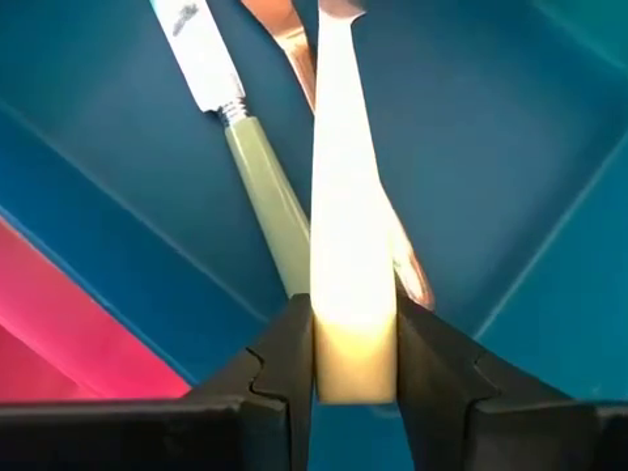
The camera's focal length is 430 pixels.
1. need distance the table knife located at x=346, y=236 to the green-handled knife located at x=238, y=144
No need to be exact.
The direct distance between the table knife located at x=346, y=236 and the green-handled knife located at x=238, y=144 works out to 69 mm.
2. Please verify whether the lens is less than 200 mm from the table knife located at x=346, y=236.
yes
3. Which is further off, the green-handled knife located at x=238, y=144 or the point at x=368, y=144?
From the camera's viewpoint, the farther of the green-handled knife located at x=238, y=144 and the point at x=368, y=144 is the green-handled knife located at x=238, y=144.
